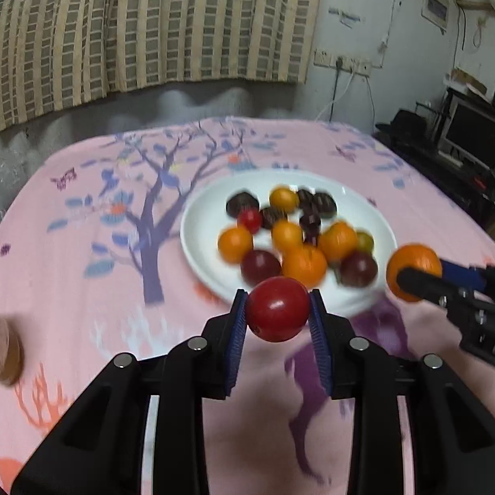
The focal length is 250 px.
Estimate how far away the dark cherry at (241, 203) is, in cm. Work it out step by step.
Real size ~ 4.1 cm
Edges: (225, 210), (255, 198)
Apparent size = sqrt((255 - 225)**2 + (210 - 198)**2) = 32 px
Distance from the camera = focal length * real size / apparent size = 250 * 4.1 / 32 = 32.0 cm
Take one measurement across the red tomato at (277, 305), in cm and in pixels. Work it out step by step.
Real size ~ 3.0 cm
Edges: (277, 276), (277, 342)
Apparent size = 342 - 276 = 66 px
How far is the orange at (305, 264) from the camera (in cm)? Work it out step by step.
Real size ~ 4.2 cm
Edges: (286, 254), (325, 275)
Apparent size = sqrt((325 - 286)**2 + (275 - 254)**2) = 44 px
Distance from the camera = focal length * real size / apparent size = 250 * 4.2 / 44 = 23.9 cm
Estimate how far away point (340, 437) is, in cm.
14.5
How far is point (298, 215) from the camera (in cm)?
34.2
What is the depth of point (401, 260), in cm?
15.7
